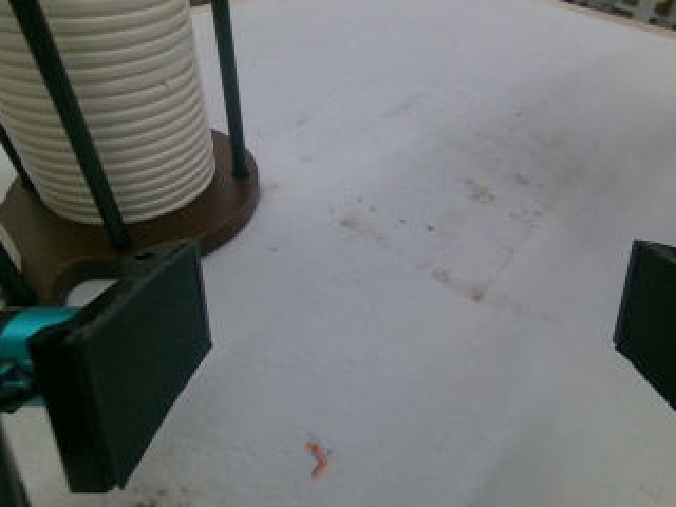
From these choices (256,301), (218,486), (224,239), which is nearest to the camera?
(218,486)

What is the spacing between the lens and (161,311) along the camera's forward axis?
81 millimetres

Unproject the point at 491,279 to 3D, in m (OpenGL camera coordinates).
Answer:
(0.067, -0.012, -0.196)

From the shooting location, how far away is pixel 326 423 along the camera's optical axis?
14.7 cm

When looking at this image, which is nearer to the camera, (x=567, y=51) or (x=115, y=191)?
(x=115, y=191)

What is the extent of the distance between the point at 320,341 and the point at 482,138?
0.184 m

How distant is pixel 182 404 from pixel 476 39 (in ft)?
1.351

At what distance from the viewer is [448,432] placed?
14.6 centimetres

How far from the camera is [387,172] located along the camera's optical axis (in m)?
0.252

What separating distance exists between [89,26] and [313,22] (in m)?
0.319

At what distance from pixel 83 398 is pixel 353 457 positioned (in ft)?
0.315

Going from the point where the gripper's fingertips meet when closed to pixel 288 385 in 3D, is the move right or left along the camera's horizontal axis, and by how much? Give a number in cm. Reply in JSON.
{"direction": "left", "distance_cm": 3.4}

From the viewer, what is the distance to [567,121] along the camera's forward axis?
309mm

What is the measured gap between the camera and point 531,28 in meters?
0.454

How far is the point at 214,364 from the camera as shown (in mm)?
161

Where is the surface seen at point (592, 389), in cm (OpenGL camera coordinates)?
(9.1, -4.9, -15.8)

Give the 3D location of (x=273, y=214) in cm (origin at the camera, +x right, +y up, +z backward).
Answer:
(-3.0, 1.9, -22.2)

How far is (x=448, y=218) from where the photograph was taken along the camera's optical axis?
0.225 metres

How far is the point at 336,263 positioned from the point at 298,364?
53mm

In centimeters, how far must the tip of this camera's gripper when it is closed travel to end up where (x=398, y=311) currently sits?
7.1

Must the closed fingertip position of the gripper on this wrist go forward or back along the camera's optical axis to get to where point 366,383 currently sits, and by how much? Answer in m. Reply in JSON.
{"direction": "forward", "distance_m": 0.045}

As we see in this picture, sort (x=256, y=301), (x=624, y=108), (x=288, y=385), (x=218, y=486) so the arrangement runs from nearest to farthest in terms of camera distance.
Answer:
(x=218, y=486) → (x=288, y=385) → (x=256, y=301) → (x=624, y=108)

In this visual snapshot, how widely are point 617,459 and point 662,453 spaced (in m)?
0.016

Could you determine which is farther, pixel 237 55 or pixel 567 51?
pixel 567 51

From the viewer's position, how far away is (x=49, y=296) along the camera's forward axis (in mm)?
169

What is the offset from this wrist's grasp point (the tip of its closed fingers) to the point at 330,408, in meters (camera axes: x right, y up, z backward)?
(-0.020, -0.044, -0.038)
